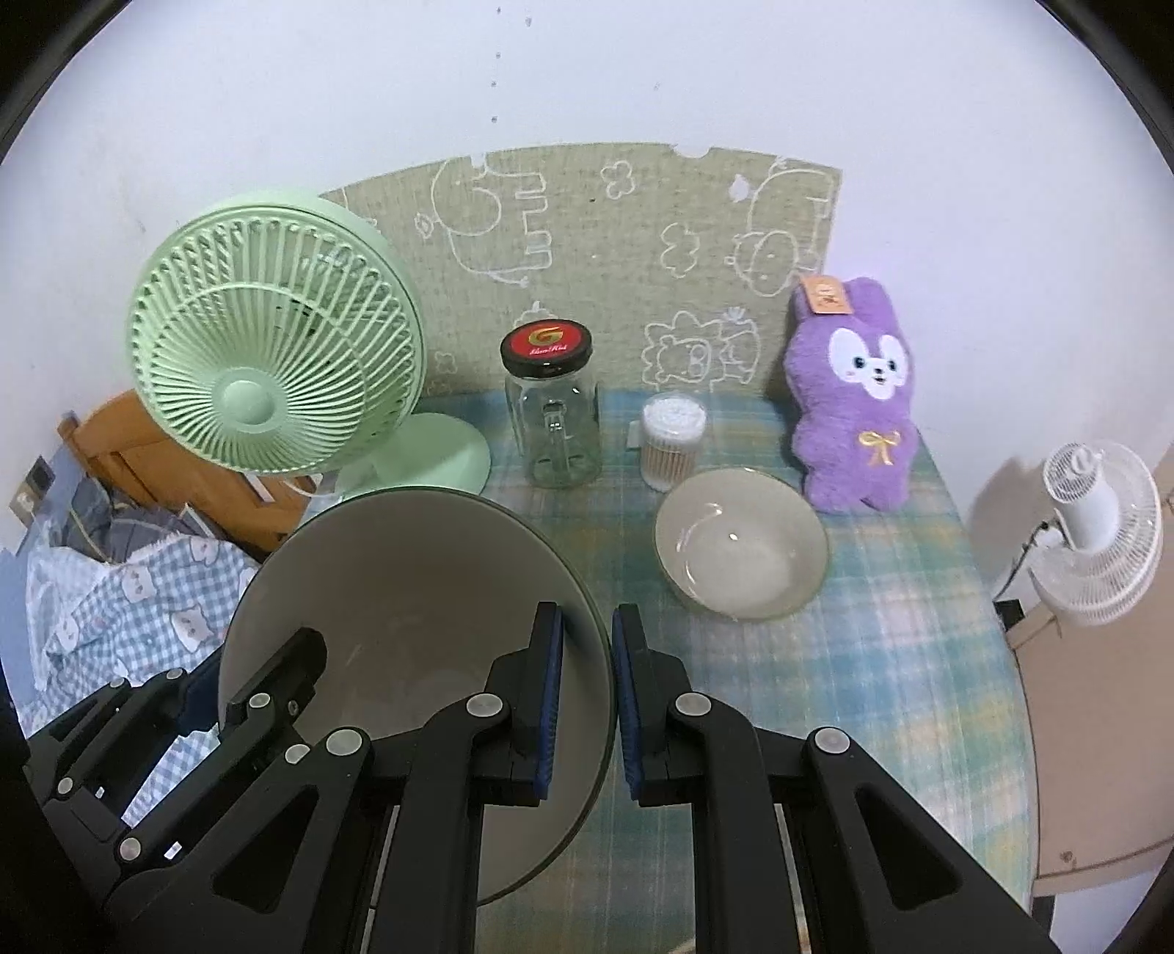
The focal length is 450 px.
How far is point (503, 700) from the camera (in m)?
0.08
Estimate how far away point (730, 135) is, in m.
0.27
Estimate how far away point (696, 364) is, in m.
0.46
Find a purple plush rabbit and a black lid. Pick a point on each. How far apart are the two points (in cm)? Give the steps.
Purple plush rabbit: pixel (850, 365), depth ≈ 33.0 cm
Black lid: pixel (540, 349), depth ≈ 32.6 cm
Offset across the image ≈ 26.2 cm
Depth offset = 33.0 − 32.6 = 0.4 cm
Straight-line distance = √(offset across the image² + depth offset²) = √(26.2² + 0.4²) = 26.2 cm
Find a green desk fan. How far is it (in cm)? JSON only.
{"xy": [275, 336], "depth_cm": 18.4}
